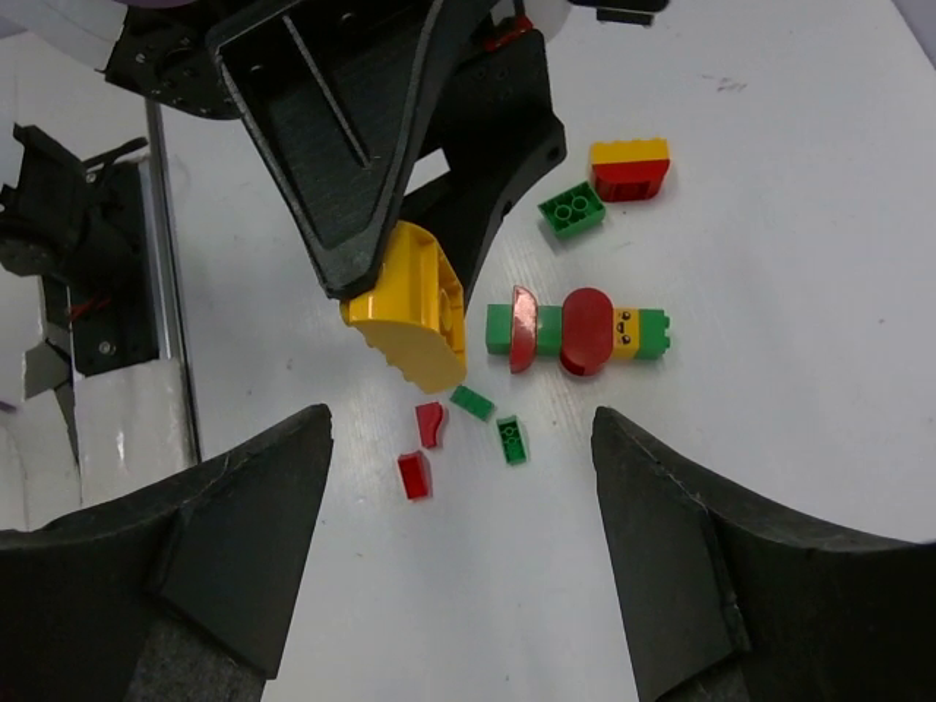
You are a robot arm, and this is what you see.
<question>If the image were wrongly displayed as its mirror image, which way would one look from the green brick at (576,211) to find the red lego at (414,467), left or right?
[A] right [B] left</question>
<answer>A</answer>
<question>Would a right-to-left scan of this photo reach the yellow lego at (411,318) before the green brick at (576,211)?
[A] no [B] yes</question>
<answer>A</answer>
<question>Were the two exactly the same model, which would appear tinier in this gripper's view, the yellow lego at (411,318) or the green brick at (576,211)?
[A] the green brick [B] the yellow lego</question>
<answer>A</answer>
